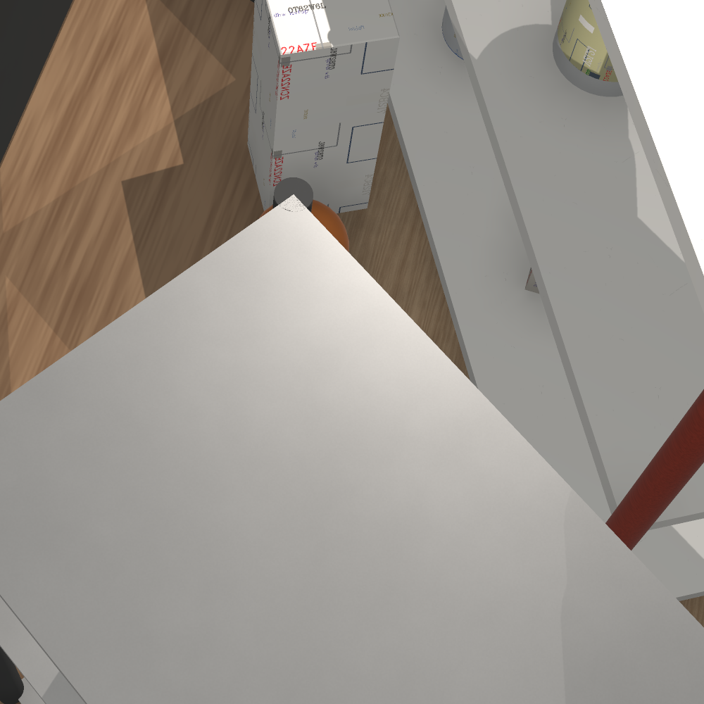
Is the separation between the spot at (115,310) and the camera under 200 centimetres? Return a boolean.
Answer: true
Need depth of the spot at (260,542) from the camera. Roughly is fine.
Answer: Its depth is about 60 centimetres.
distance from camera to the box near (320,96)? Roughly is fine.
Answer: 95 centimetres or so.
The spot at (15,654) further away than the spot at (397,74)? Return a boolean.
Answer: false
